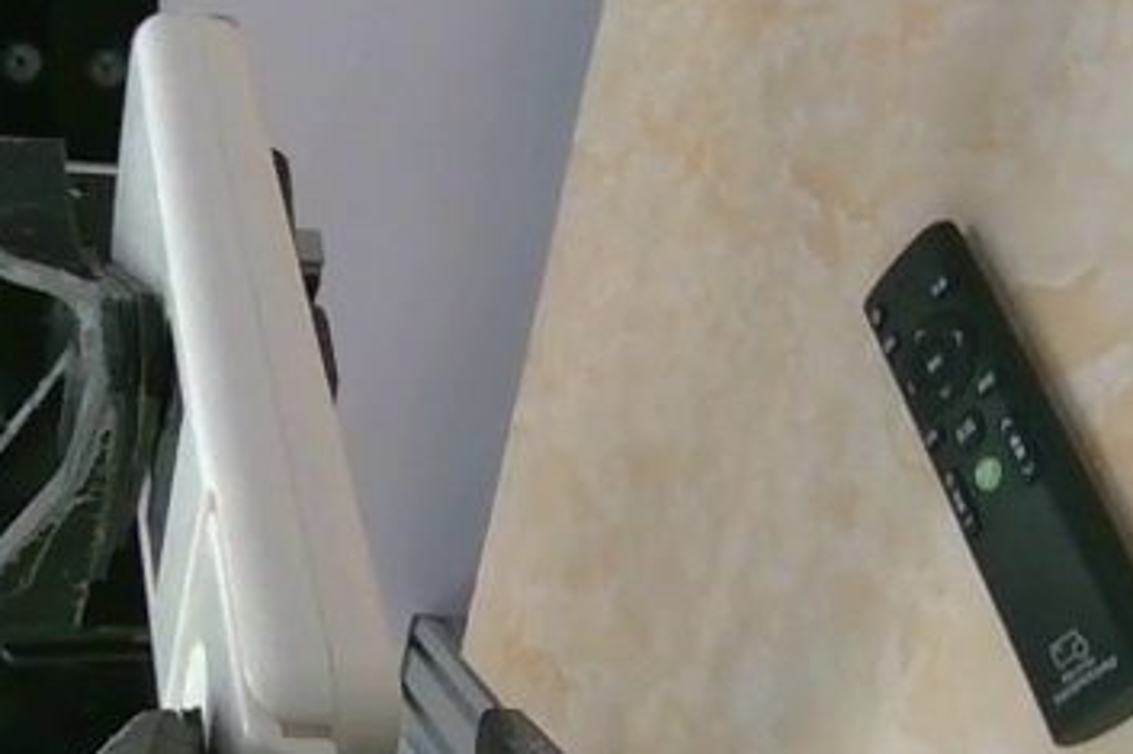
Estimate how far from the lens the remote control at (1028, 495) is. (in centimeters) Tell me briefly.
From the viewpoint of this photo, the remote control at (1028, 495) is 35.8 cm away.
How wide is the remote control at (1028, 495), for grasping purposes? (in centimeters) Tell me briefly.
The span of the remote control at (1028, 495) from edge to edge is 3.5 cm.
